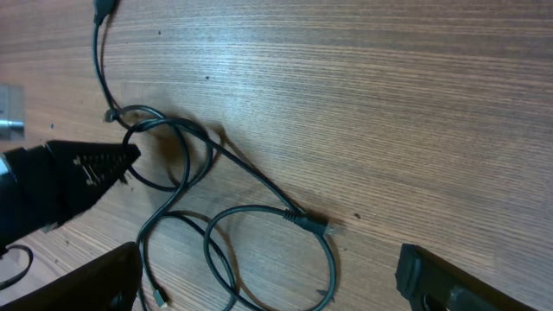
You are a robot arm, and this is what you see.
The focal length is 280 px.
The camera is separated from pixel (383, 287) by 238 mm.
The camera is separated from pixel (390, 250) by 233 mm.
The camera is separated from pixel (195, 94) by 301 mm.
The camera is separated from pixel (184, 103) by 309 mm.
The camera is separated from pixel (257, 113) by 271 mm.
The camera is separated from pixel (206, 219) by 315 mm.
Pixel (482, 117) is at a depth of 195 mm.
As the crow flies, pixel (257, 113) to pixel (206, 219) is 135 mm.
